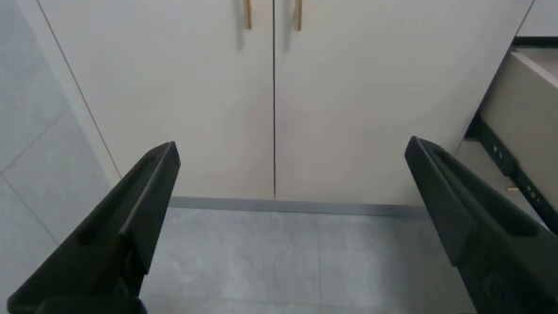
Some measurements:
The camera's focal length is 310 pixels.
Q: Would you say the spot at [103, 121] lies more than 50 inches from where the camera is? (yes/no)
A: no
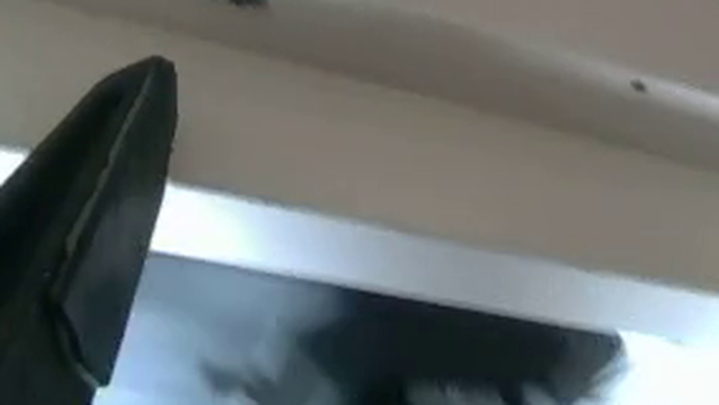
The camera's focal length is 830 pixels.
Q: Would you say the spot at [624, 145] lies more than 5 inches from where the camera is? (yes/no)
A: yes
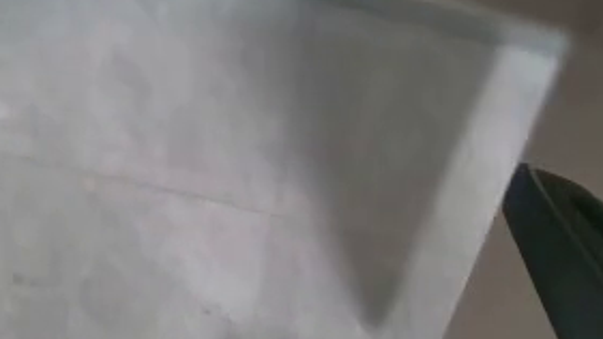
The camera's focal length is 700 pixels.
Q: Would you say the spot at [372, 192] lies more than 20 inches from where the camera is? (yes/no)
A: yes
